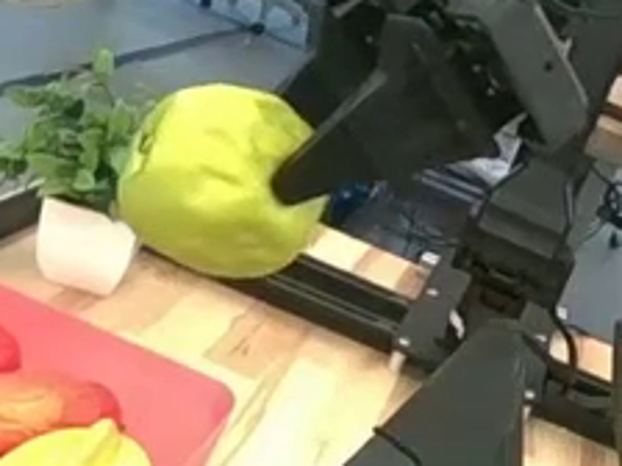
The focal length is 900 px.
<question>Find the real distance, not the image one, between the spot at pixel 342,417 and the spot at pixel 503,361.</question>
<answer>567 mm.</answer>
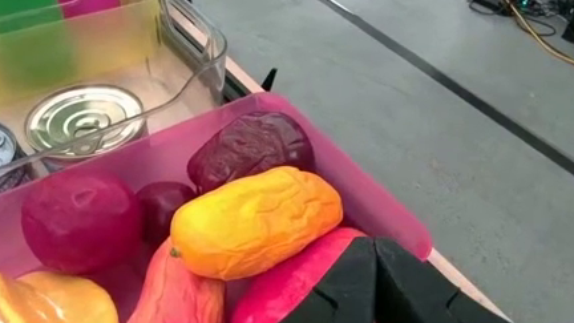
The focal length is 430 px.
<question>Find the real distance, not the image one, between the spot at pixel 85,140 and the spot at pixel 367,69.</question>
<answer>1794 mm.</answer>
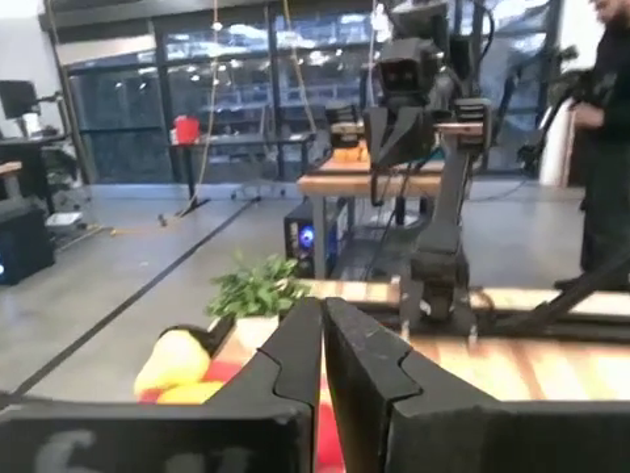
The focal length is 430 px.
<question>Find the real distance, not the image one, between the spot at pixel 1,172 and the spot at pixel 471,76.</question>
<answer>3709 mm.</answer>
